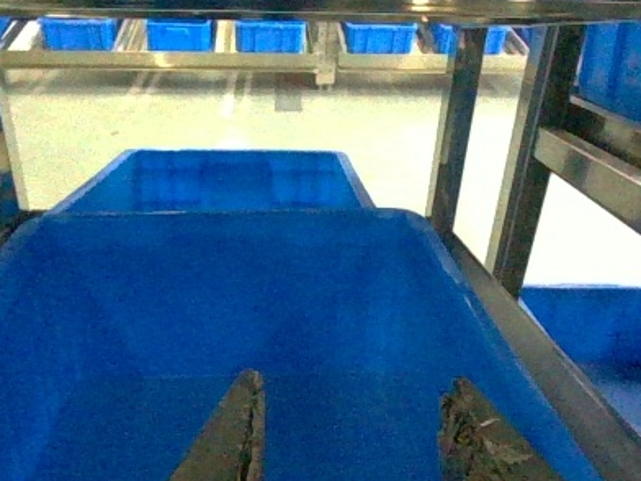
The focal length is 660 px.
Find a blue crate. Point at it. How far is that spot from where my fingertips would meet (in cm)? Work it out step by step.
Where the fingertips would meet: pixel (340, 405), depth ≈ 10.1 cm
Blue crate: pixel (139, 182), depth ≈ 97.3 cm
Forward = object depth - fingertip depth = 97.3 - 10.1 = 87.2 cm
Right of the fingertips ≈ -21.9 cm
Down from the fingertips ≈ -13.3 cm
Distance = √(forward² + right² + down²) = √(87.2² + (-21.9)² + (-13.3)²) = 90.9 cm
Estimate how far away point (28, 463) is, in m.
0.474
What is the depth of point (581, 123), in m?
0.861
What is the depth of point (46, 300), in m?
0.515
